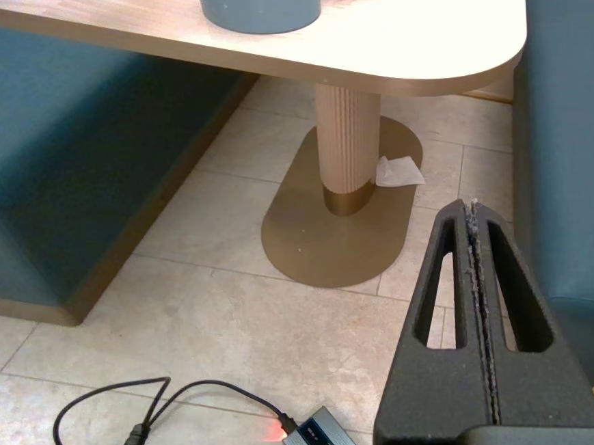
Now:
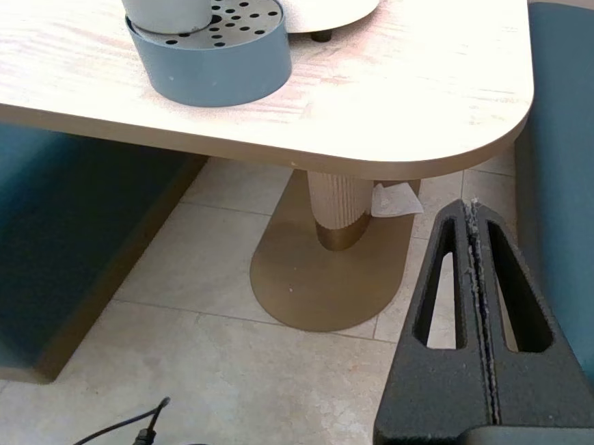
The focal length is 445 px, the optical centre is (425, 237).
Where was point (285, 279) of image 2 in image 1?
[294, 241]
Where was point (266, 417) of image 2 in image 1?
[277, 360]
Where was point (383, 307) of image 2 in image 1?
[386, 267]
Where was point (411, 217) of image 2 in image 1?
[413, 187]
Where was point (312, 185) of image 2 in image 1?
[321, 150]
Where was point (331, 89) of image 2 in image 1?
[353, 26]
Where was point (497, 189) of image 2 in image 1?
[496, 165]
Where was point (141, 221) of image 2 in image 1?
[160, 182]
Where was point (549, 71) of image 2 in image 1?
[546, 48]
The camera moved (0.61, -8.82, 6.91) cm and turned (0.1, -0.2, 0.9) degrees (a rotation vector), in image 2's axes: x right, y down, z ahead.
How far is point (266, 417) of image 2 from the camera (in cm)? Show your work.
In image 1: (277, 360)
Lens distortion: small
Without the rotation = (277, 360) rotated by (-0.1, 0.2, -0.9) degrees = (281, 363)
Parallax in y = 363 - 417 = -54 px
Pixels from centre = 363 - 237 = 126 px
Depth = (focal length · move down - pixels from centre · move ahead) / parallax = (445 · (-8.82) - 126 · 6.91) / (-54) = (-3924.9 - 870.66) / (-54) = -4795.56 / (-54) = 88.8 cm
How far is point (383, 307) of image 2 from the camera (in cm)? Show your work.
In image 1: (386, 267)
Lens distortion: small
Without the rotation = (386, 267) rotated by (-0.1, 0.2, -0.9) degrees = (388, 268)
Parallax in y = 268 - 307 = -39 px
Pixels from centre = 268 - 237 = 31 px
Depth = (focal length · move down - pixels from centre · move ahead) / parallax = (445 · (-8.82) - 31 · 6.91) / (-39) = (-3924.9 - 214.21) / (-39) = -4139.11 / (-39) = 106.1 cm
